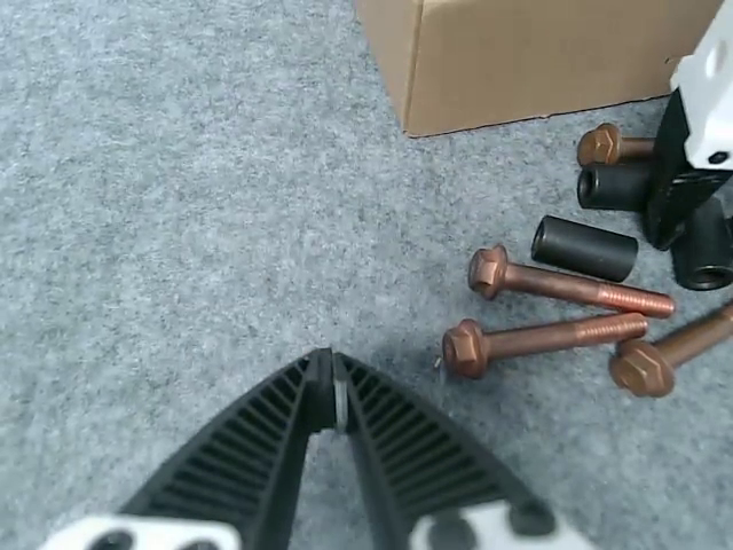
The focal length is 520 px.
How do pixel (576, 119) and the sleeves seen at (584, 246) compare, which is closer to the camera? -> Closer: the sleeves seen at (584, 246)
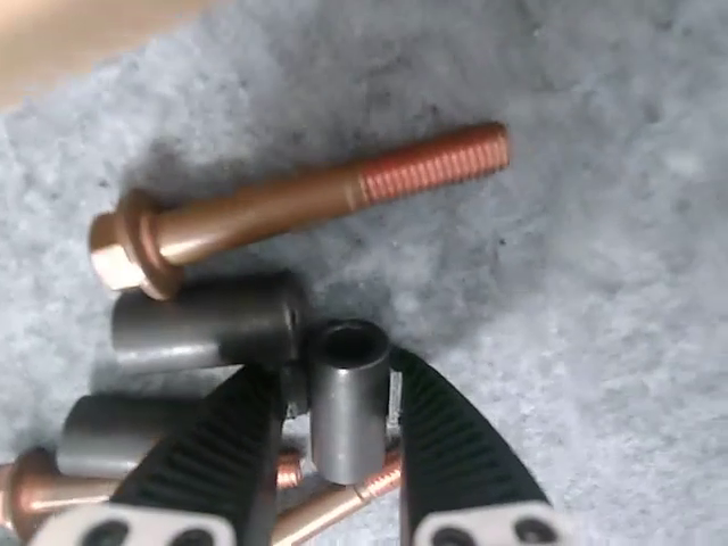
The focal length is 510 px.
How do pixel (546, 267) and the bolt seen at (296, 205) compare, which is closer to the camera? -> Closer: the bolt seen at (296, 205)
